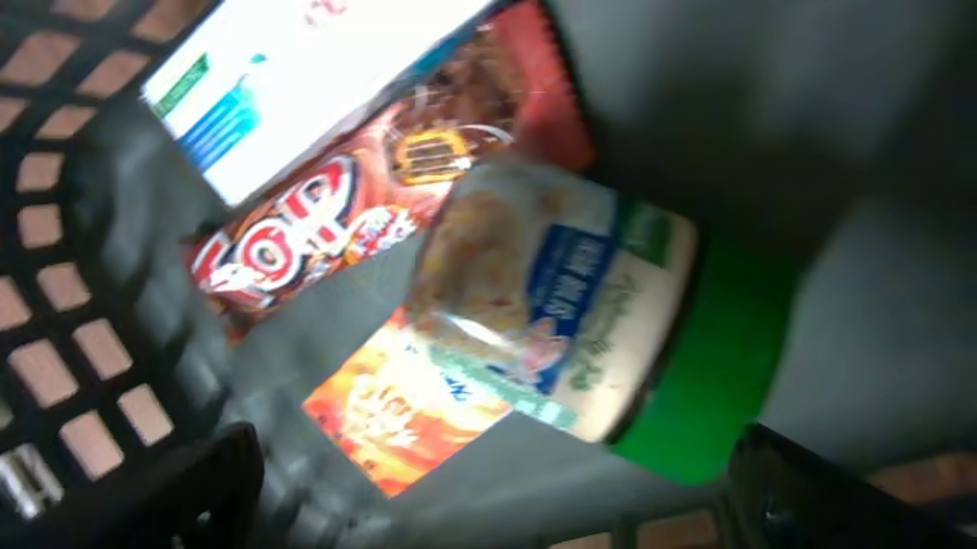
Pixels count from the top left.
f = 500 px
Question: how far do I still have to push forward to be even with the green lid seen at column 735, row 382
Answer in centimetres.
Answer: 1.3 centimetres

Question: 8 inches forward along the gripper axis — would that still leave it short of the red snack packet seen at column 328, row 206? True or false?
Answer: false

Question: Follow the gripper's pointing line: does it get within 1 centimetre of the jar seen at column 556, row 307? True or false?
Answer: false

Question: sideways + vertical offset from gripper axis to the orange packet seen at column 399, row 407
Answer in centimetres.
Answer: 3.2 centimetres to the left, 4.7 centimetres down

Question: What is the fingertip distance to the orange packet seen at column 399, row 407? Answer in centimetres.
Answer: 8.7 centimetres

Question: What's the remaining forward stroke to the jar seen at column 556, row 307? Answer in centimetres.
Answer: 2.1 centimetres

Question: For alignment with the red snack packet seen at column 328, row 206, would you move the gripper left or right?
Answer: left

